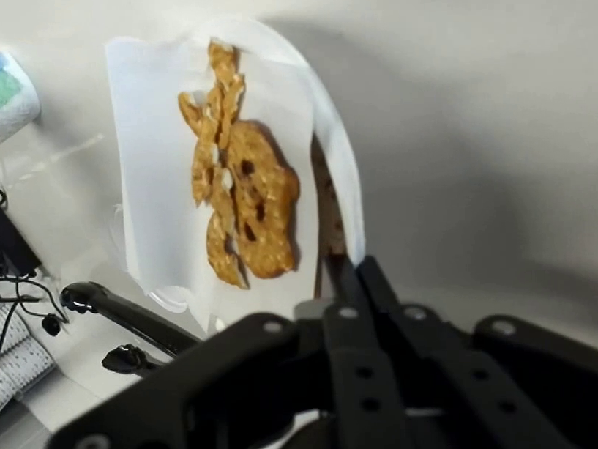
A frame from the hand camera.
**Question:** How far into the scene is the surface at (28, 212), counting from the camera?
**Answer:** 0.62 metres

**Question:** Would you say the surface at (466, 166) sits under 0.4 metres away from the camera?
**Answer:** Yes

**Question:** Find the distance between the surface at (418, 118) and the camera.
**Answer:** 0.19 metres

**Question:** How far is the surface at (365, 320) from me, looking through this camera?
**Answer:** 0.13 metres

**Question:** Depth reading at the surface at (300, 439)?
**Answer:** 0.09 metres

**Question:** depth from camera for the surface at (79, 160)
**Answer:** 0.42 metres

